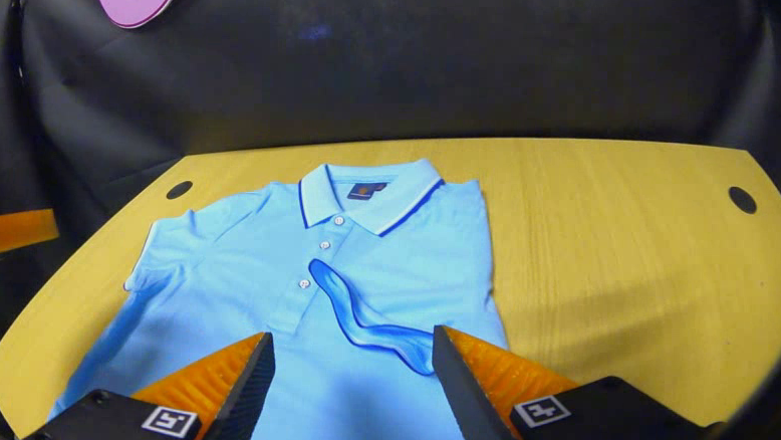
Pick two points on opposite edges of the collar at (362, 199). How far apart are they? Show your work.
Real size ~ 14.5 cm
Edges: (300, 202), (427, 196)
Size in the image = sqrt((427 - 300)**2 + (202 - 196)**2) = 127 px
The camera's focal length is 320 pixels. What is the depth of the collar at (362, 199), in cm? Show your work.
Depth = focal length * real size / size in the image = 320 * 14.5 / 127 = 36.5 cm
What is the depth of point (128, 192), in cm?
64.9
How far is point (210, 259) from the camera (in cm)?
32.7
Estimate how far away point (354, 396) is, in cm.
17.4
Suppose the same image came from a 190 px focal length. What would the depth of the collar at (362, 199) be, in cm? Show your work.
Depth = focal length * real size / size in the image = 190 * 14.5 / 127 = 21.7 cm
